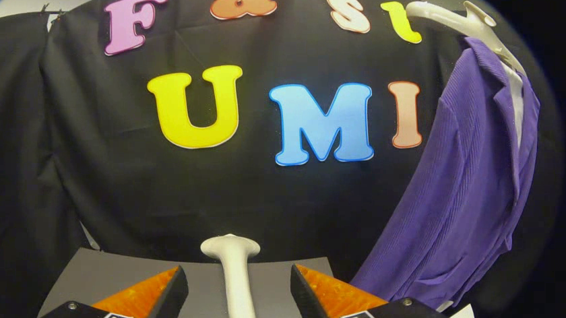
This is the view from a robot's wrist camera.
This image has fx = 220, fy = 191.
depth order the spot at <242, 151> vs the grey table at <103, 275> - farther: The spot at <242, 151>.
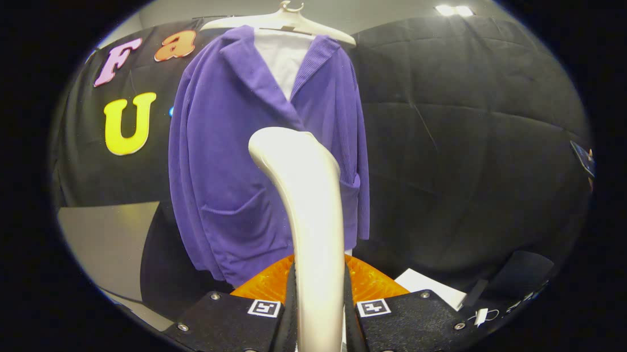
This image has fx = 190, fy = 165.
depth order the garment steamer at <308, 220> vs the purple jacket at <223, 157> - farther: The purple jacket.
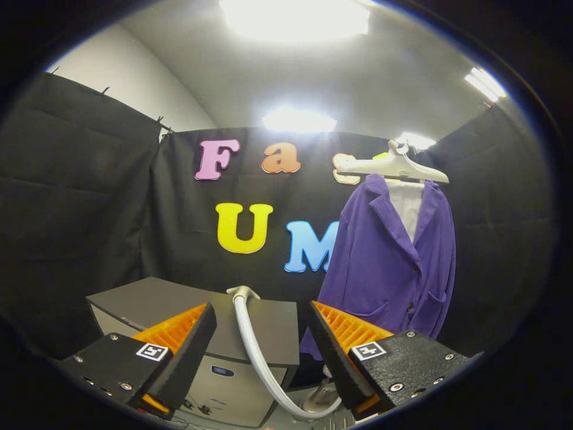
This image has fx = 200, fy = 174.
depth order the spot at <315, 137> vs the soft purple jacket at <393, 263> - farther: The spot at <315, 137>.
